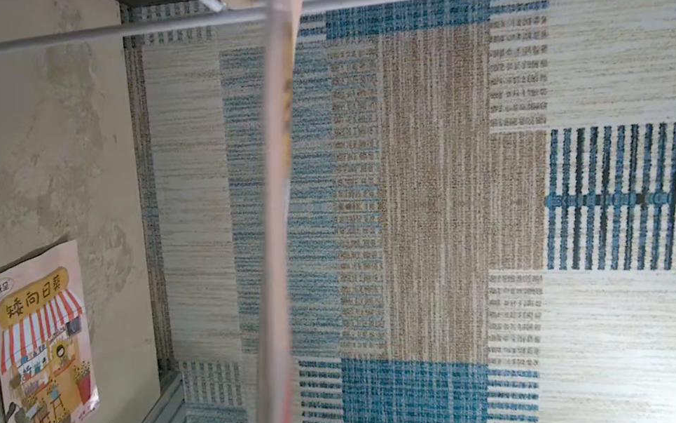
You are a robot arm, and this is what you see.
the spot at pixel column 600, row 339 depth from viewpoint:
24.4 in
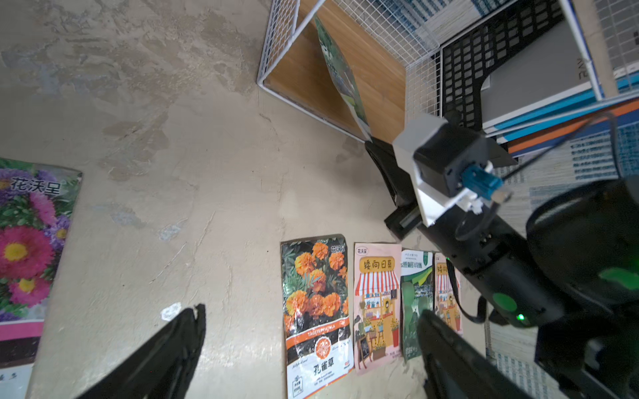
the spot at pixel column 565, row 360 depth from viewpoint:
6.3 in
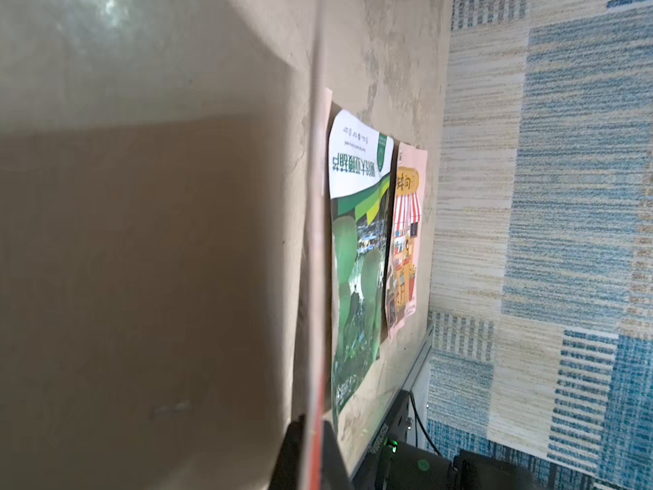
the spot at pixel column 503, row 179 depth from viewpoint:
20.8 in
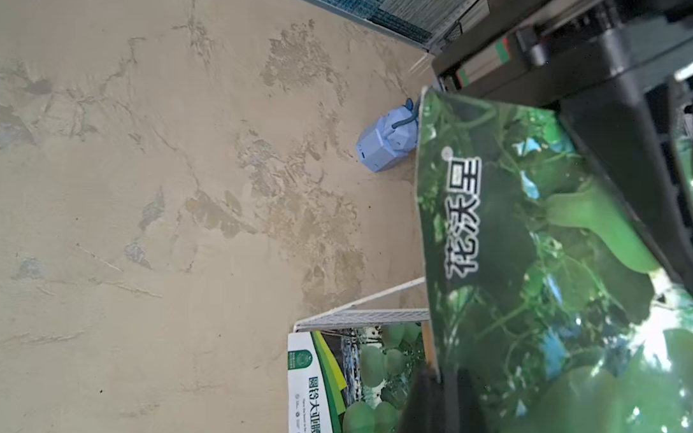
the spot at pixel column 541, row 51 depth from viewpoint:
3.8 in
